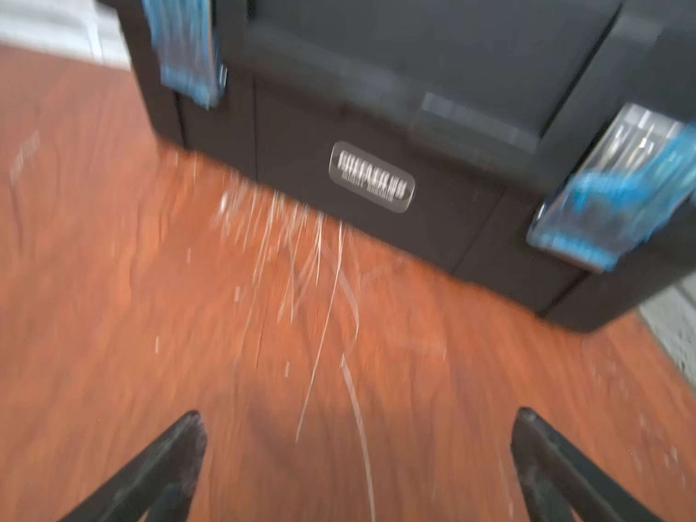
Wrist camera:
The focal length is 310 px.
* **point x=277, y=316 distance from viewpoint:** 7.3 in.
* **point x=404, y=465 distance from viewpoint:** 5.9 in.
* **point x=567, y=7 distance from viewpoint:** 4.4 in.
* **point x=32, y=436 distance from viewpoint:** 5.2 in.
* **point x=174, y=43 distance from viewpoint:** 7.0 in.
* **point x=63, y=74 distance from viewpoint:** 12.2 in.
